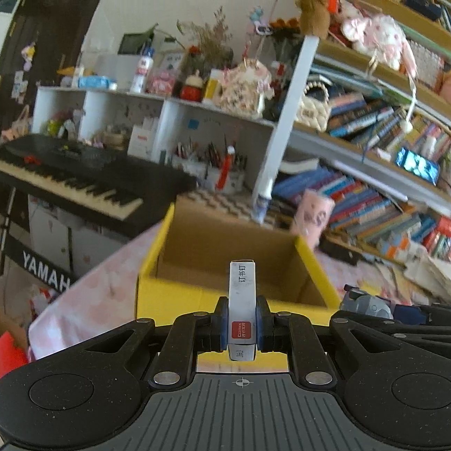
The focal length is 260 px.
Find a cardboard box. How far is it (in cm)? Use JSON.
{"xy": [183, 275], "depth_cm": 45.7}
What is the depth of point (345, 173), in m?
0.800
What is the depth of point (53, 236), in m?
1.059
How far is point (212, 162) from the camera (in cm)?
93.6
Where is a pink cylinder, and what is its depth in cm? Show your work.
Location: (314, 209)
Endpoints: (296, 212), (326, 225)
Apparent size = sqrt((326 - 296)**2 + (225 - 212)**2) = 33 px
Actual size ~ 8.9 cm
Distance from the camera = focal length * actual size / apparent size = 260 * 8.9 / 33 = 70.1 cm
